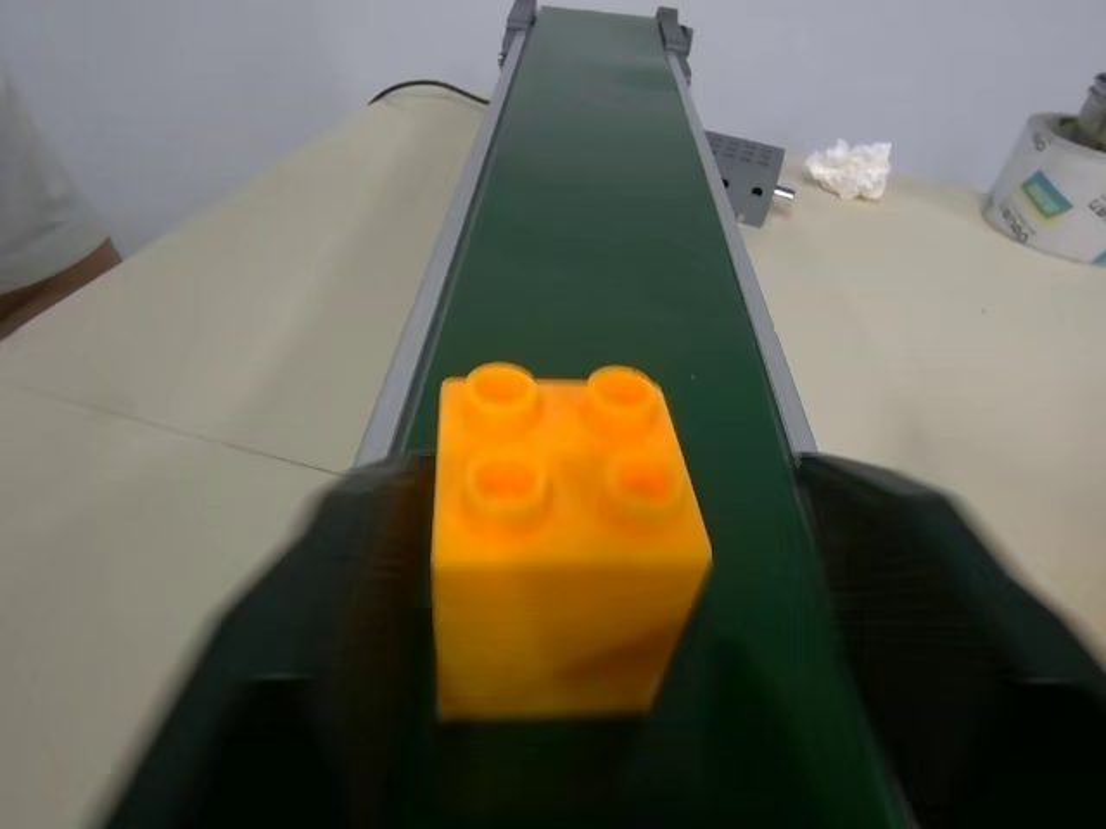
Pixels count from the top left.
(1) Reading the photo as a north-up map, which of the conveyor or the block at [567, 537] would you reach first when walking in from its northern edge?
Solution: the conveyor
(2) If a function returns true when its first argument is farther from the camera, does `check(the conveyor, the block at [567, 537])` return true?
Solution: yes
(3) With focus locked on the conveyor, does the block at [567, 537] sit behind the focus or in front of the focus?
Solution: in front of the focus
